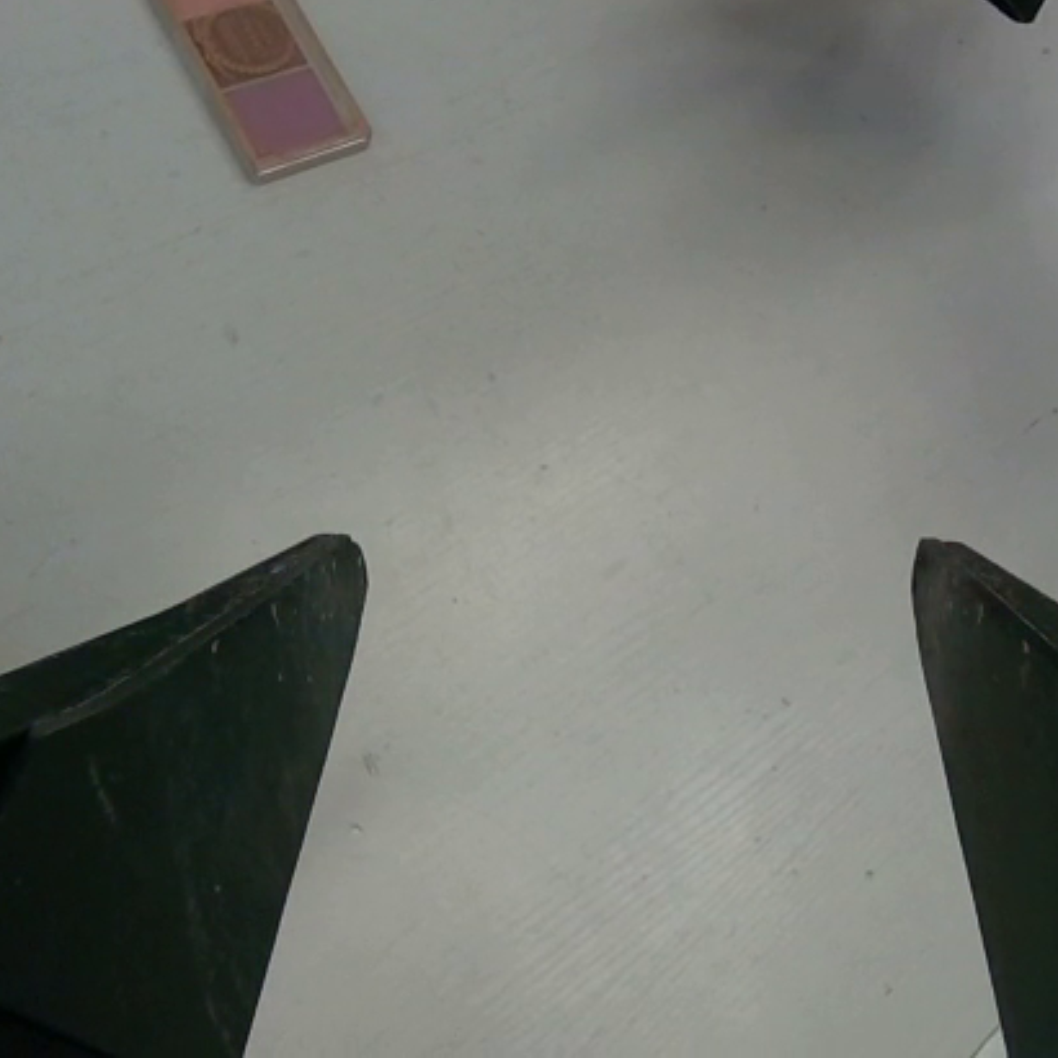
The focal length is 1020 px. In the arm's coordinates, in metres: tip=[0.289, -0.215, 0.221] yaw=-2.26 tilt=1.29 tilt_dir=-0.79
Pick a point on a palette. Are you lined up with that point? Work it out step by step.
Palette: pixel (279, 96)
Spot straight below the gripper: (459, 723)
Error right in the picture ≈ -0.085 m
Error up in the picture ≈ 0.220 m
Picture right, in the arm's axes = (cos(yaw), sin(yaw)) = (cos(-2.26), sin(-2.26)) = (-0.636, -0.772)
Picture up, in the arm's axes = (-sin(yaw), cos(yaw)) = (0.772, -0.636)
Move = error right × picture right + error up × picture up = -0.085 × (-0.636, -0.772) + 0.220 × (0.772, -0.636) = (0.224, -0.074) m
Goal = tip + move = (0.289, -0.215) + (0.224, -0.074) = (0.513, -0.289) m
Distance to move = √(0.224² + (-0.074)²) = 0.236 m
Lined up (within 0.02 m)? 0.236 ≥ 0.02, so no
